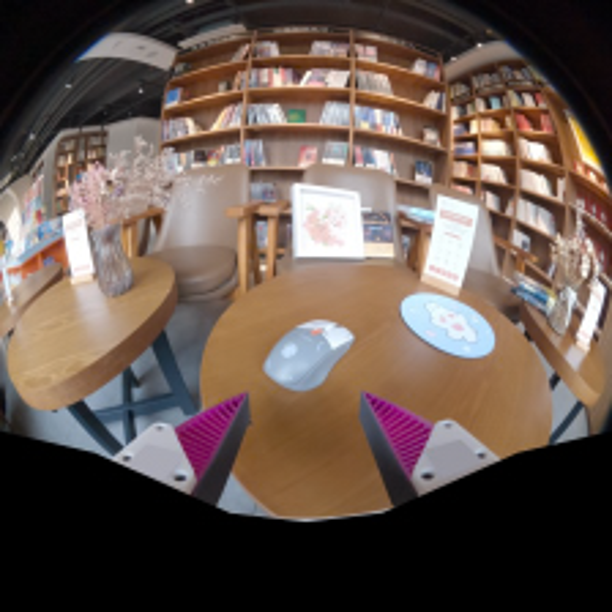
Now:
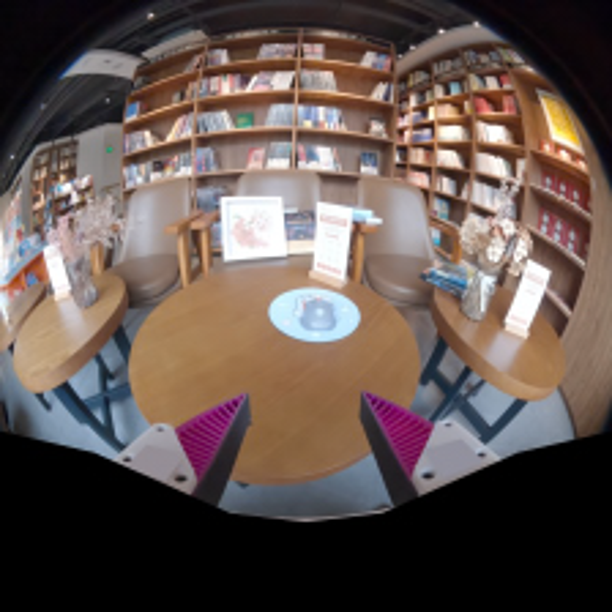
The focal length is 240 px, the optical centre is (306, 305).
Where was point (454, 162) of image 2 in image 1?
[499, 178]
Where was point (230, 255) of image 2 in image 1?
[303, 251]
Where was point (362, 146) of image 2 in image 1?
[415, 154]
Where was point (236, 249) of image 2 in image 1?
[309, 245]
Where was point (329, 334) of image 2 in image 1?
[477, 349]
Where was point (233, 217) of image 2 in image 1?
[306, 208]
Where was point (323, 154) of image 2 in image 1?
[381, 158]
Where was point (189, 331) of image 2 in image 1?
hidden
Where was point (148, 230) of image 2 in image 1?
[195, 217]
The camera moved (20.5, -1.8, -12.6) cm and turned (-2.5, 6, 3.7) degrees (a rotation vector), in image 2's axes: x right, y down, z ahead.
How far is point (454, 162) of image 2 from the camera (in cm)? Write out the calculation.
In image 1: (499, 178)
Lens distortion: too large to triangulate
Depth by eye: about 197.8 cm
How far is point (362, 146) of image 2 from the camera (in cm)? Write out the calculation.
In image 1: (415, 154)
Lens distortion: too large to triangulate
Depth by eye: about 184.9 cm
